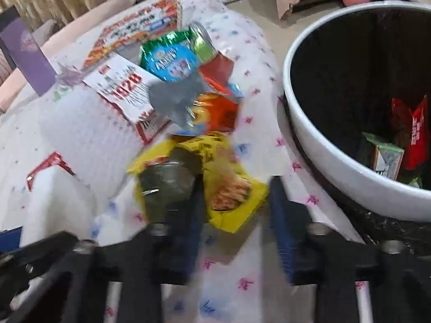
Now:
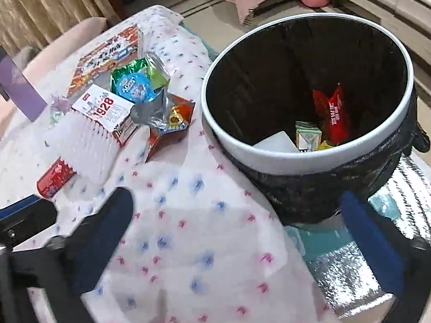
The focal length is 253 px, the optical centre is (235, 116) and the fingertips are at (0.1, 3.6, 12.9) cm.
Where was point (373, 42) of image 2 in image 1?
out of view
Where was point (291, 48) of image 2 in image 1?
[379, 41]
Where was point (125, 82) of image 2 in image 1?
[161, 55]
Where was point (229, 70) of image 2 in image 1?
[308, 56]
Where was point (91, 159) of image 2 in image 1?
[98, 159]
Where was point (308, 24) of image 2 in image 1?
[402, 17]
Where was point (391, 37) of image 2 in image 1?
out of view
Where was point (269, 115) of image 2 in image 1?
[337, 120]
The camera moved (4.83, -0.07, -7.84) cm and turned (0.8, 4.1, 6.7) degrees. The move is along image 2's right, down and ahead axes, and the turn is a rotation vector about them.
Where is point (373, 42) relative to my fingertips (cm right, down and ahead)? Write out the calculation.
Same point in image 1: out of view, so can't triangulate
Depth ≈ 23.1 cm
Right of the camera ≈ 14.7 cm
Down from the camera ≈ -7.9 cm
Offset = (right, down, depth) - fingertips = (14.7, -7.9, 23.1) - (0.1, 3.6, 12.9) = (14.6, -11.5, 10.2) cm
If I closed now, would that point be between the fingertips? no
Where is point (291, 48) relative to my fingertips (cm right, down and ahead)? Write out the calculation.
Same point in image 1: (379, 41)
Lens distortion: too large to triangulate
Depth ≈ 30.6 cm
Right of the camera ≈ 7.1 cm
Down from the camera ≈ -8.7 cm
Offset = (right, down, depth) - fingertips = (7.1, -8.7, 30.6) - (0.1, 3.6, 12.9) = (7.0, -12.3, 17.7) cm
If I closed now, would that point be between the fingertips? no
